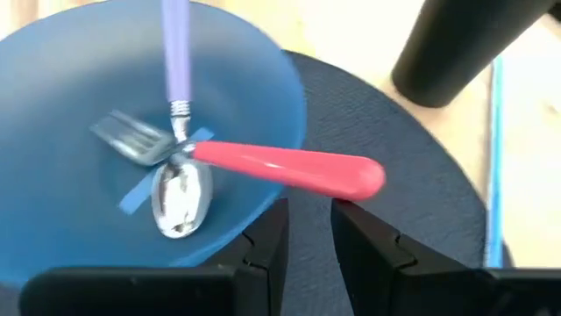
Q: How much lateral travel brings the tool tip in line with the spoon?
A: Left by 2.6 in.
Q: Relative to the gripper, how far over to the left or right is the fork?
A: Left by 4.0 in.
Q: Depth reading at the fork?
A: 7.4 in.
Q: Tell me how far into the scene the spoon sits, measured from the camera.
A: 6.3 in.
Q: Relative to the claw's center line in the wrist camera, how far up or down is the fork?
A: Up by 0.3 in.
